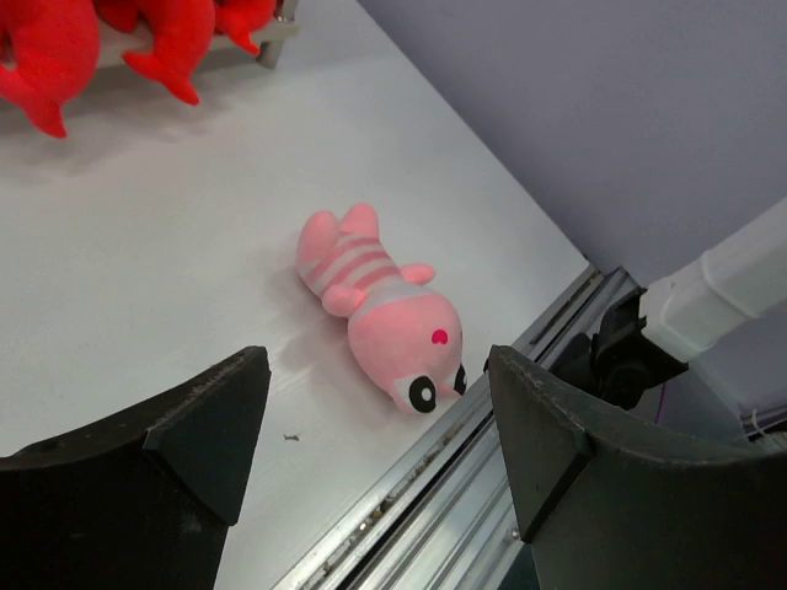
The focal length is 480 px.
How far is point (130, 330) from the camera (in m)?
0.354
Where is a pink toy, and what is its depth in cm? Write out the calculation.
Pixel: (406, 326)
Edges: (326, 212), (449, 396)
Size in pixels = √((449 - 326)² + (396 - 212)²) = 221 px
True size ≈ 18.9 cm
Depth = focal length · true size / size in pixels = 480 · 18.9 / 221 = 41.0 cm
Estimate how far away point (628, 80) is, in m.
0.631
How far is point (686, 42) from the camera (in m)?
0.578
